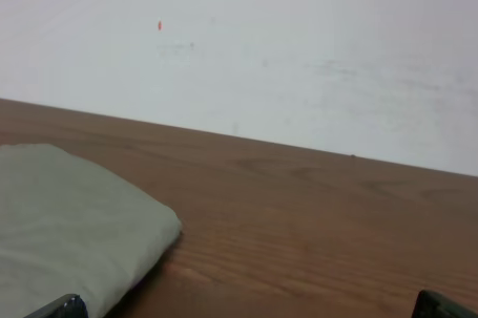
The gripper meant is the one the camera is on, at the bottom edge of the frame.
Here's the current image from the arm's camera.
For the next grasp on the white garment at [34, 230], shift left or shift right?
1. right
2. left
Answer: 2
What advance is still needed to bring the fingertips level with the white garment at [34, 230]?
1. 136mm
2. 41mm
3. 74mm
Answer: 1
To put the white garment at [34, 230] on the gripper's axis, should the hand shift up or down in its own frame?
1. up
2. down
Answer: 2
